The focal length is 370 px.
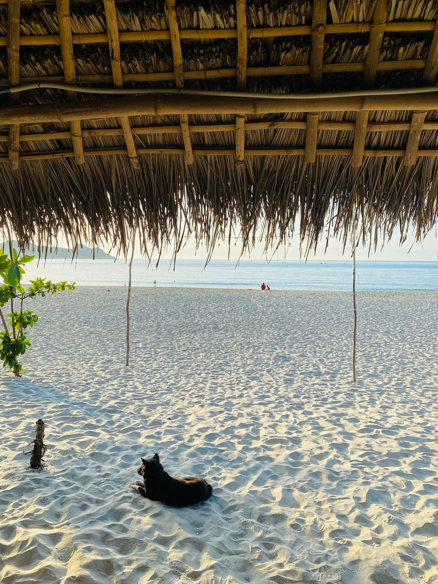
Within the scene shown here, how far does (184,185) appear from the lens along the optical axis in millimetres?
1975

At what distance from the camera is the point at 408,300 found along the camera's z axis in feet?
45.3

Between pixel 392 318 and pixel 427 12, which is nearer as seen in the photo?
pixel 427 12

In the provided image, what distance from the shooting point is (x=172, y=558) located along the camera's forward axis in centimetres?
166

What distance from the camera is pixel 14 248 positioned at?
240cm

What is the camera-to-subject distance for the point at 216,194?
6.52ft

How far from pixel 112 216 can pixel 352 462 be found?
7.54 feet

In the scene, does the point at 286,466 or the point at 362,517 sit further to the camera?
the point at 286,466

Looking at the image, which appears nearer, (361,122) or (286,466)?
(361,122)

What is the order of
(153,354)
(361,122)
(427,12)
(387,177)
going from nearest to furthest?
(427,12), (361,122), (387,177), (153,354)

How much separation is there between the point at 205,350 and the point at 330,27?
5140 mm

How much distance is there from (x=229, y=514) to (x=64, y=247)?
71.8 inches

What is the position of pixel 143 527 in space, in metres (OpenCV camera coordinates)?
(-0.37, 1.17, 1.84)

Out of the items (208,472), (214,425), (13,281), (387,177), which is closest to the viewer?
(13,281)

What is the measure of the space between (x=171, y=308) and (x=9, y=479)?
346 inches

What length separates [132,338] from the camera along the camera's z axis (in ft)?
22.7

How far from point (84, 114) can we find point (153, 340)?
5.55 m

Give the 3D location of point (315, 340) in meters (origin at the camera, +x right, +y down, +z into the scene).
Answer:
(1.82, 0.91, 6.97)

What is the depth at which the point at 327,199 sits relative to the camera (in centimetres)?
194

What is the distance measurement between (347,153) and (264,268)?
139ft

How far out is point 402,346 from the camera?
656cm

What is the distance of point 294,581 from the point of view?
62.6 inches

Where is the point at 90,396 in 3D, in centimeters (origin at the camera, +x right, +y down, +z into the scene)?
(-131, 106, 380)
